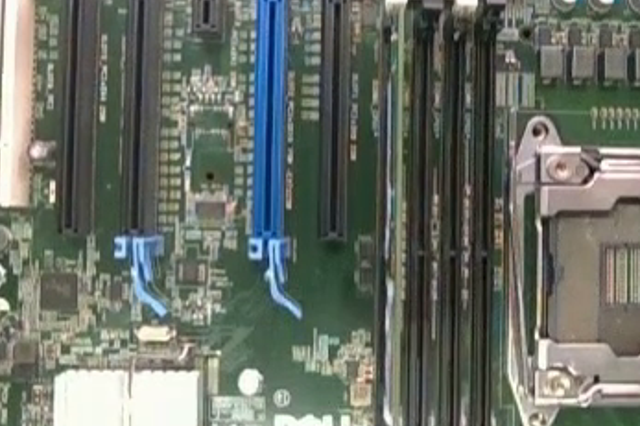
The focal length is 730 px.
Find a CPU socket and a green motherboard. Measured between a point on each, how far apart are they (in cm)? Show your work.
CPU socket: at (628, 307), depth ≈ 23.6 cm
Green motherboard: at (275, 423), depth ≈ 23.3 cm
Difference across the image ≈ 12.0 cm
Depth difference = 23.6 − 23.3 = 0.3 cm
Straight-line distance = √(difference across the image² + depth difference²) = √(12.0² + 0.3²) = 12.0 cm
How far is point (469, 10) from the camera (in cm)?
22.2
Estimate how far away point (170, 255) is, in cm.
23.4
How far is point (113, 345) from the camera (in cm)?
23.2
